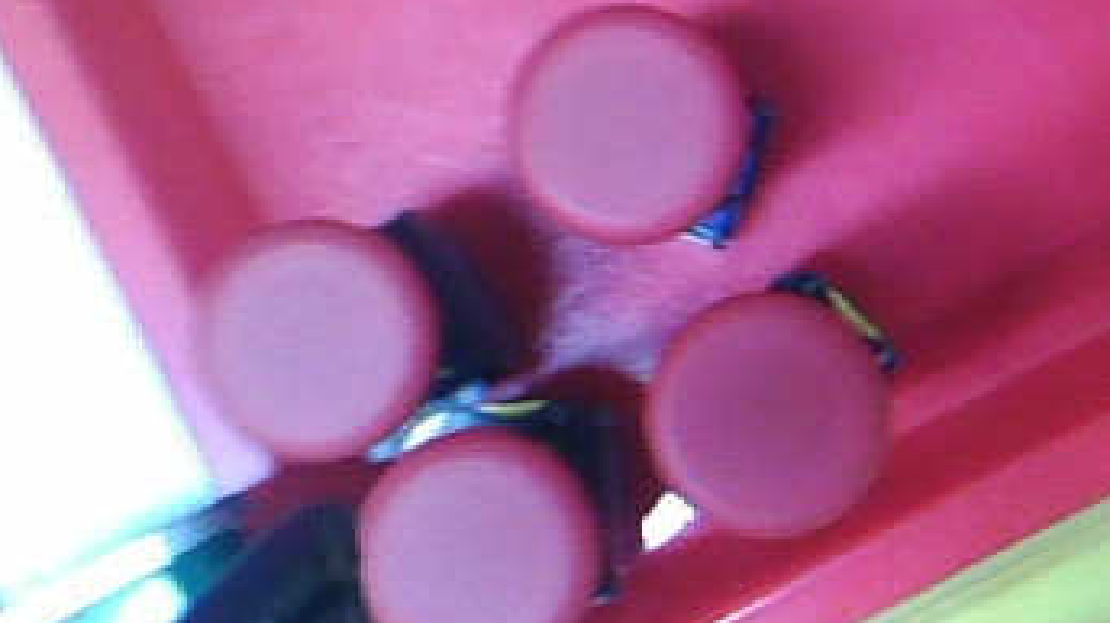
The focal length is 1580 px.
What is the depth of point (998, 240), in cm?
31.6
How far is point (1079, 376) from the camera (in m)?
0.30
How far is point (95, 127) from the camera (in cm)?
29.3
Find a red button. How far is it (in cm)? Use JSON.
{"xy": [630, 121], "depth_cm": 24.3}
